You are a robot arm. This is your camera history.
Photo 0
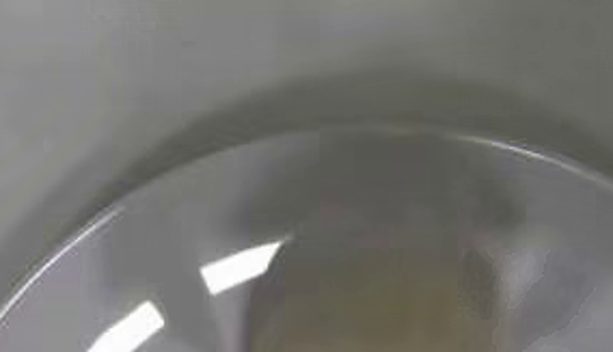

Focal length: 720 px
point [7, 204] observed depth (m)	0.253
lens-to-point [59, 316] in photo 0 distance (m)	0.225
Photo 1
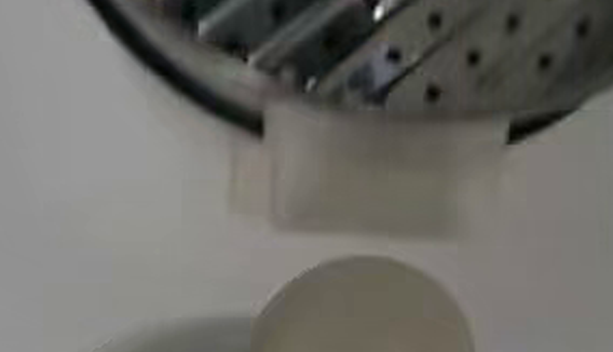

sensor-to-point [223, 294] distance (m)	0.425
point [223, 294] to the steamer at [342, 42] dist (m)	0.186
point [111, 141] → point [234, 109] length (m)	0.172
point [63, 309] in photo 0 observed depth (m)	0.225
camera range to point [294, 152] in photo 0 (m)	0.227
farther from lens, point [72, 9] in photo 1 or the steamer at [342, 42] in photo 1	point [72, 9] in photo 1
